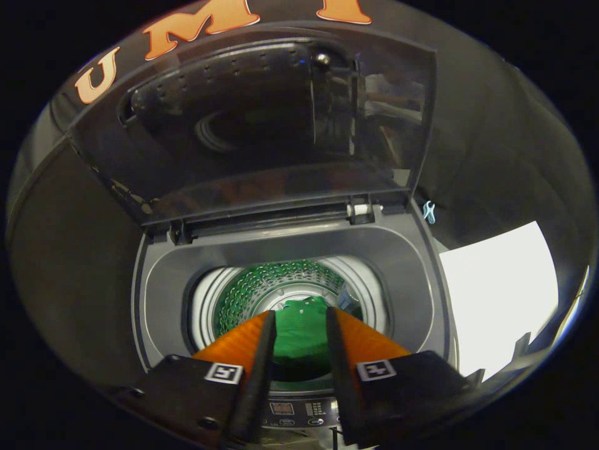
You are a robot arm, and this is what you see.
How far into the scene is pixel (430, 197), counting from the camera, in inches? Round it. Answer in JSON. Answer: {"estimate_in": 38}
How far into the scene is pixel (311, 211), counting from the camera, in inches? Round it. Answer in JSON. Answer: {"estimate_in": 10}
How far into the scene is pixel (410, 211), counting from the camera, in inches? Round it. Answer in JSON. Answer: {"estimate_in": 10}
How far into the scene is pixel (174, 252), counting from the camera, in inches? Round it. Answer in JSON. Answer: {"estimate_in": 9}
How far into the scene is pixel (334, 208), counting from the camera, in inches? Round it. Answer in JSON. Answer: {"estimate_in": 10}
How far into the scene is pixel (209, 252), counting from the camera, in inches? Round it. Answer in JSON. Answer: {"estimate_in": 10}
